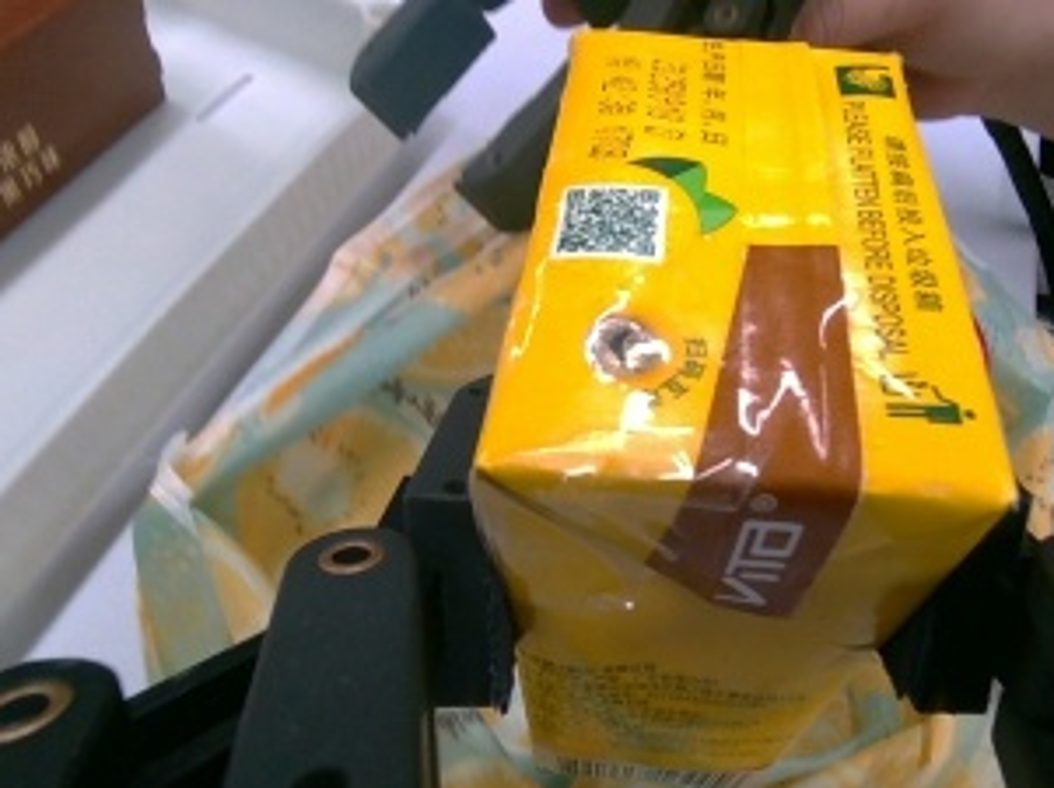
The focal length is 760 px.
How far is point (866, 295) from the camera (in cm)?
7.1
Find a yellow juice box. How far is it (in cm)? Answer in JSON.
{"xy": [744, 481], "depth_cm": 6.0}
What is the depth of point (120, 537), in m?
0.21
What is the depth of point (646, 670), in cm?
8.6
